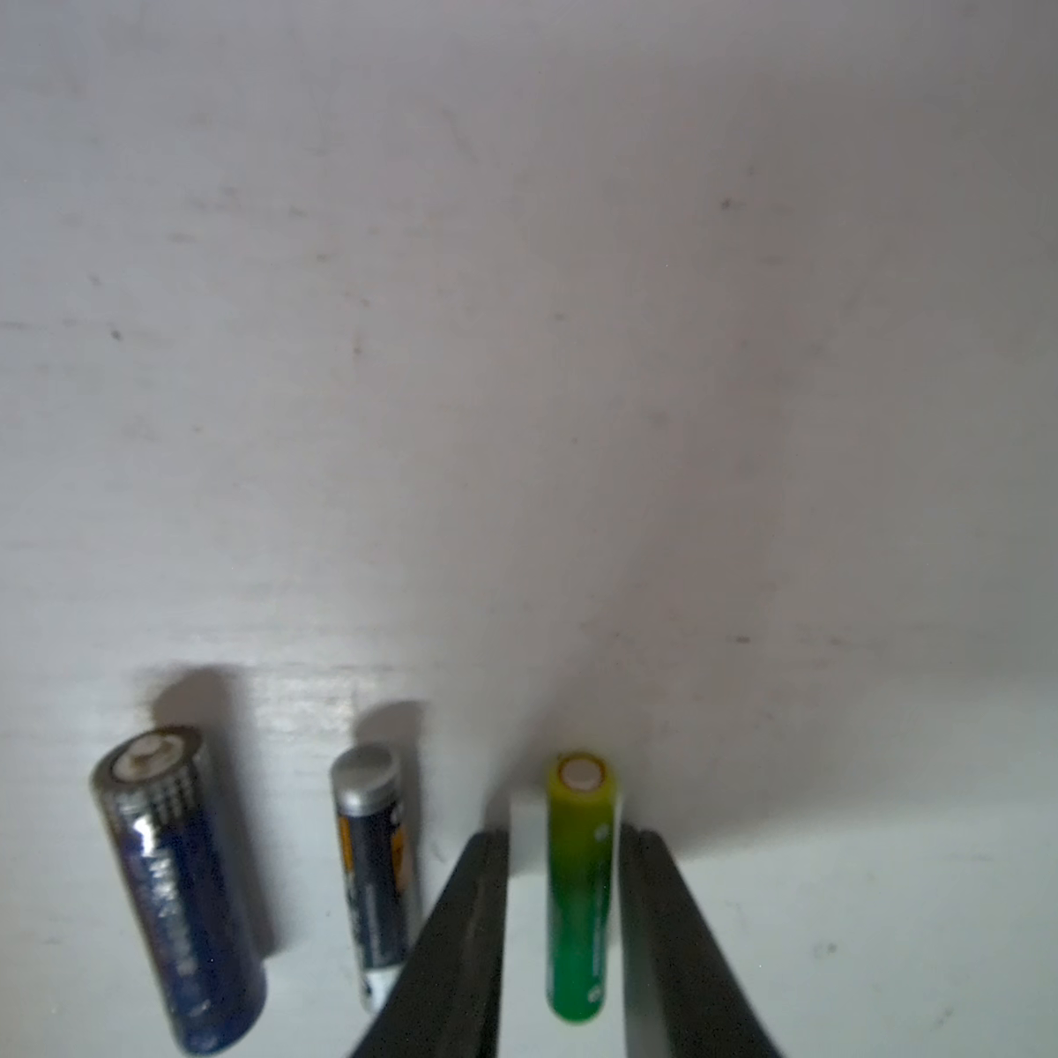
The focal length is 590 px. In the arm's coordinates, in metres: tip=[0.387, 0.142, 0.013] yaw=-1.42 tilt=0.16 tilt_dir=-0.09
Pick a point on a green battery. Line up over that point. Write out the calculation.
Green battery: at (583, 780)
Where the gripper would land: (557, 864)
Error right in the image ~ 0.003 m
Error up in the image ~ 0.019 m
Image right, in the arm's axes = (cos(yaw), sin(yaw)) = (cos(-1.42), sin(-1.42)) = (0.150, -0.989)
Image up, in the arm's axes = (-sin(yaw), cos(yaw)) = (0.989, 0.150)
Move = error right * image right + error up * image up = 0.003 * (0.150, -0.989) + 0.019 * (0.989, 0.150) = (0.019, 0.000) m
Target = tip + move = (0.387, 0.142) + (0.019, 0.000) = (0.406, 0.142) m
Length of the move = sqrt(0.019**2 + 0.000**2) = 0.019 m
Lined up already (within 0.02 m)? 0.019 < 0.02, so yes
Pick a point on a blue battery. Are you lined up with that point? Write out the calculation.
Blue battery: at (153, 784)
Where the gripper would land: (557, 864)
Error right in the image ~ -0.052 m
Error up in the image ~ 0.024 m
Image right, in the arm's axes = (cos(yaw), sin(yaw)) = (cos(-1.42), sin(-1.42)) = (0.150, -0.989)
Image up, in the arm's axes = (-sin(yaw), cos(yaw)) = (0.989, 0.150)
Move = error right * image right + error up * image up = -0.052 * (0.150, -0.989) + 0.024 * (0.989, 0.150) = (0.016, 0.055) m
Target = tip + move = (0.387, 0.142) + (0.016, 0.055) = (0.403, 0.197) m
Length of the move = sqrt(0.016**2 + 0.055**2) = 0.057 m
Lined up (within 0.02 m)? 0.057 >= 0.02, so no
